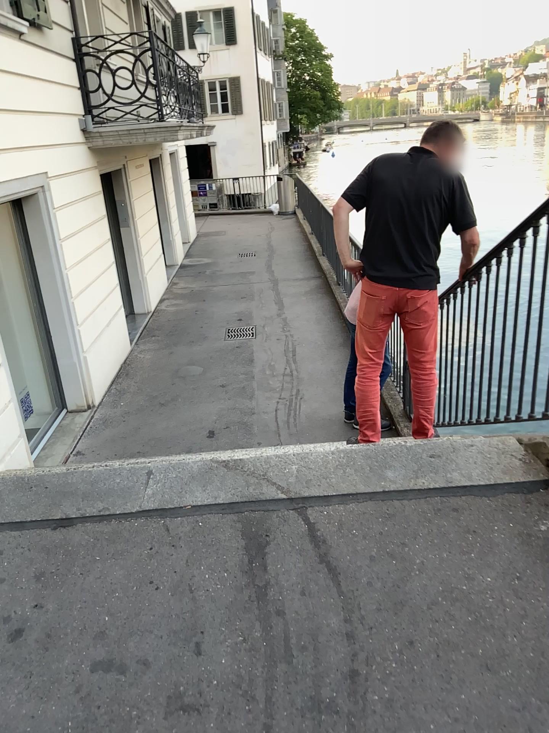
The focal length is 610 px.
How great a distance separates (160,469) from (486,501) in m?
1.27

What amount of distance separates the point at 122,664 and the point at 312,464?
1045 millimetres

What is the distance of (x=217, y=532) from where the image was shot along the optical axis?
6.90 ft

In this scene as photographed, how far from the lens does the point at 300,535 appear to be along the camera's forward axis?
2059mm

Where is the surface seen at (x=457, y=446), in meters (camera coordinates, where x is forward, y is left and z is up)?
(2.46, -0.73, -0.33)

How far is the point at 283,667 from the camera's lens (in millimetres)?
1584

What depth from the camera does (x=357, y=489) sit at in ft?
7.44

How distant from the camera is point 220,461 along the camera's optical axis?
8.47 feet

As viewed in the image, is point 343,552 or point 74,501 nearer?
point 343,552

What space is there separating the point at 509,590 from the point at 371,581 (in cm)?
39

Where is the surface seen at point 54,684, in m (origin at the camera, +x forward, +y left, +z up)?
(1.59, 0.58, -0.83)

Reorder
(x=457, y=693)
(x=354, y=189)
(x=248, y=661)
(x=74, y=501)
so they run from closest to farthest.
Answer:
(x=457, y=693)
(x=248, y=661)
(x=74, y=501)
(x=354, y=189)

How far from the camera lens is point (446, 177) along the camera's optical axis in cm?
294

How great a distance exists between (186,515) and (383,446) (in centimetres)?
83

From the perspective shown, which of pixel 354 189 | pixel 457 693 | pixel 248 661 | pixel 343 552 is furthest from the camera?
pixel 354 189

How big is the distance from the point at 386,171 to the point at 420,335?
0.84 metres

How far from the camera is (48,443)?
4.97 metres

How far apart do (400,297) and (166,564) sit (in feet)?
5.87

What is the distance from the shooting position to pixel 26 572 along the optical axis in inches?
78.1

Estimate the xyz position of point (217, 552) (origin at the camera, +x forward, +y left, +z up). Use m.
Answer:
(2.01, 0.19, -0.62)

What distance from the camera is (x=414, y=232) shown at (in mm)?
2973

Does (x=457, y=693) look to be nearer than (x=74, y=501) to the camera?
Yes

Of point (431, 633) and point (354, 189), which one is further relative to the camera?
point (354, 189)
